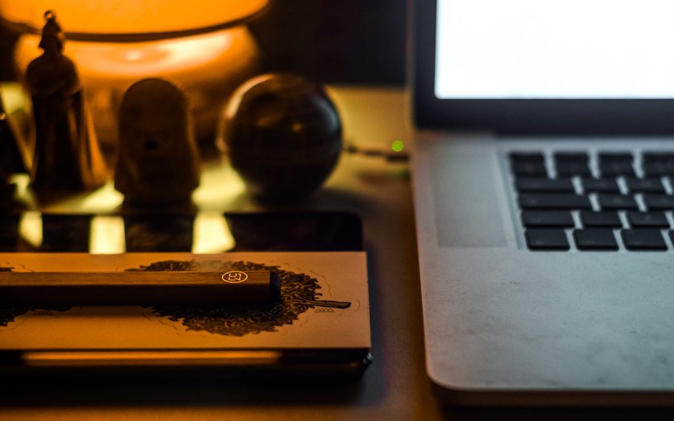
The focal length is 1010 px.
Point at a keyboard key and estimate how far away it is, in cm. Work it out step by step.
Location: (554, 200)
Edge pixels: (520, 200), (591, 203)
Apparent size = sqrt((591 - 520)^2 + (203 - 200)^2) = 71 px
Actual size: about 3.0 cm
Depth = focal length * actual size / apparent size = 1010 * 3.0 / 71 = 42.7 cm
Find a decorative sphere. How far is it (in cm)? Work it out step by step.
Location: (282, 136)
Edge pixels: (262, 75), (301, 197)
Apparent size = sqrt((301 - 262)^2 + (197 - 75)^2) = 128 px
Actual size: about 5.4 cm
Depth = focal length * actual size / apparent size = 1010 * 5.4 / 128 = 42.6 cm
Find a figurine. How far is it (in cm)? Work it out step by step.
Location: (60, 121)
Edge pixels: (45, 13), (72, 190)
Apparent size = sqrt((72 - 45)^2 + (190 - 13)^2) = 179 px
Actual size: about 7.7 cm
Depth = focal length * actual size / apparent size = 1010 * 7.7 / 179 = 43.4 cm
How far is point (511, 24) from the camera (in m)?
0.459
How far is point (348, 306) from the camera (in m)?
0.368
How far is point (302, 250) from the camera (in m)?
0.403
